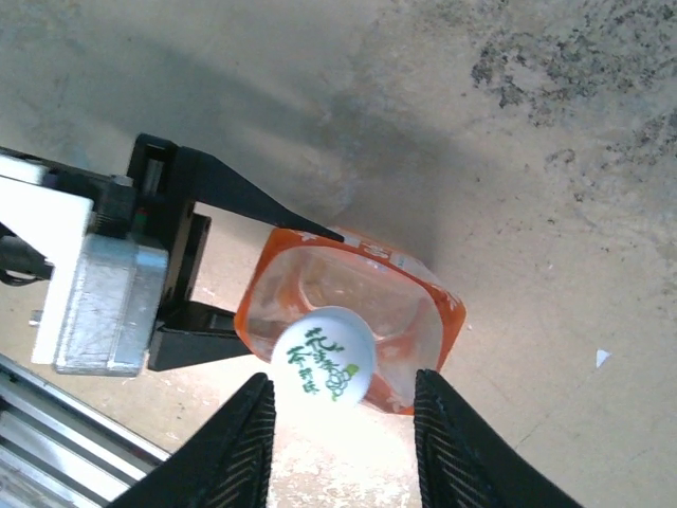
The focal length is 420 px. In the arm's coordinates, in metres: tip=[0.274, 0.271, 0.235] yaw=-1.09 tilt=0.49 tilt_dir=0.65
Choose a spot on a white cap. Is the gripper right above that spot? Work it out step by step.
White cap: at (321, 367)
Spot straight below the gripper: (353, 364)
Gap right in the picture ≈ -0.009 m
Gap up in the picture ≈ -0.001 m
Picture right, in the arm's axes = (cos(yaw), sin(yaw)) = (cos(-1.09), sin(-1.09)) = (0.462, -0.887)
Picture up, in the arm's axes = (-sin(yaw), cos(yaw)) = (0.887, 0.462)
Move = gap right × picture right + gap up × picture up = -0.009 × (0.462, -0.887) + (-0.001) × (0.887, 0.462) = (-0.005, 0.008) m
Goal = tip + move = (0.274, 0.271) + (-0.005, 0.008) = (0.269, 0.279) m
Length of the move = √((-0.005)² + 0.008²) = 0.009 m
Lined up (within 0.02 m)? 0.009 < 0.02, so yes
